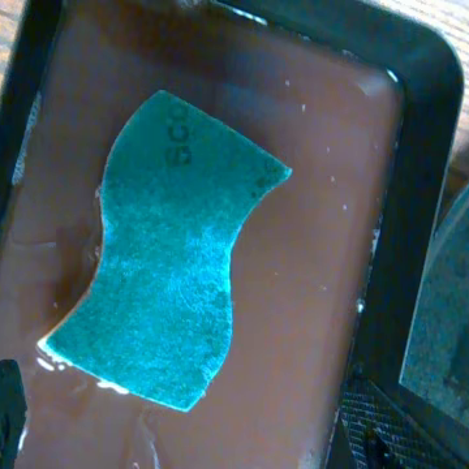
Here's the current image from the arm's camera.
Prompt: how far the green sponge seen at [142, 334] from gripper fingers
(Unit: cm) A rough figure will do. Say it as you would aloud.
Response: eight centimetres

